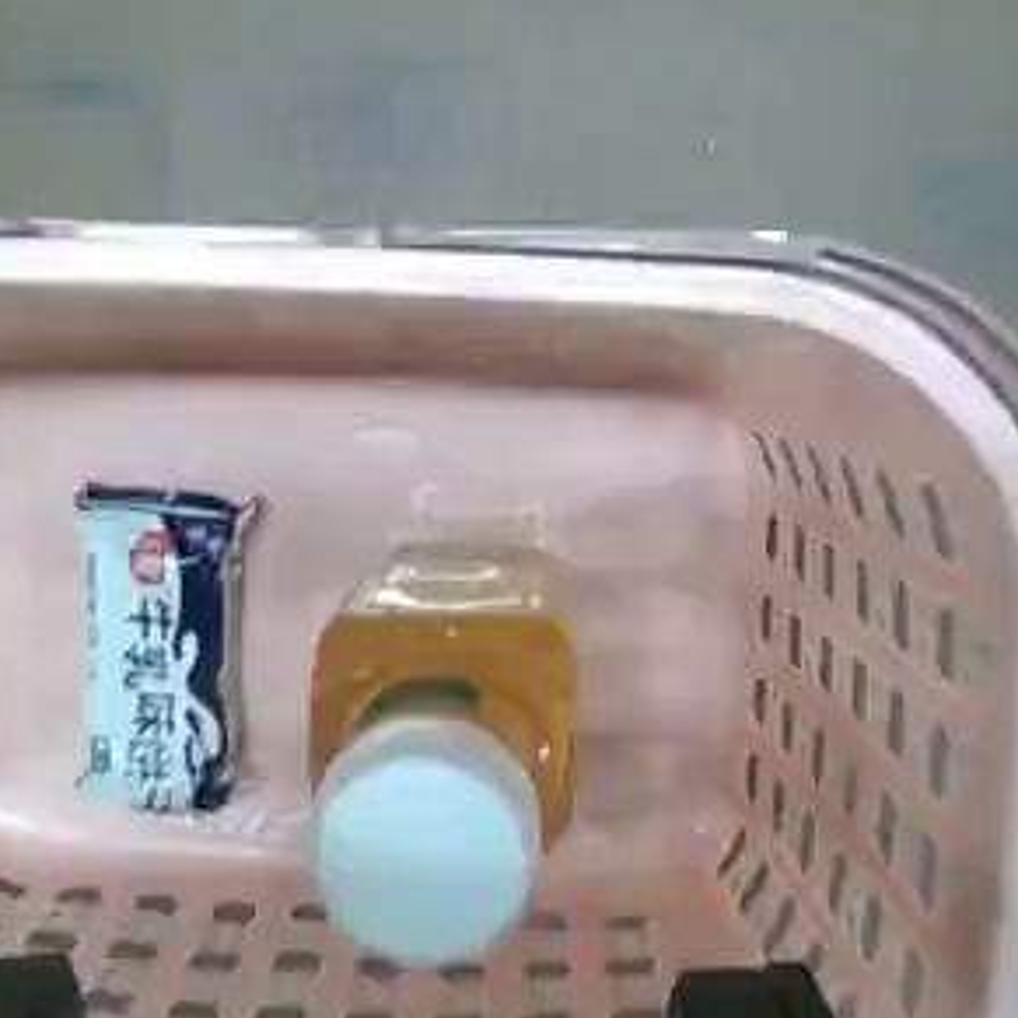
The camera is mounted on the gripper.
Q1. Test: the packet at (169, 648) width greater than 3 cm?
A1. Yes.

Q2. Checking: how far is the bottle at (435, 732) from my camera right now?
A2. 24.0 cm.

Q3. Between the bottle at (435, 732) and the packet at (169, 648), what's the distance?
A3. 14.9 cm.

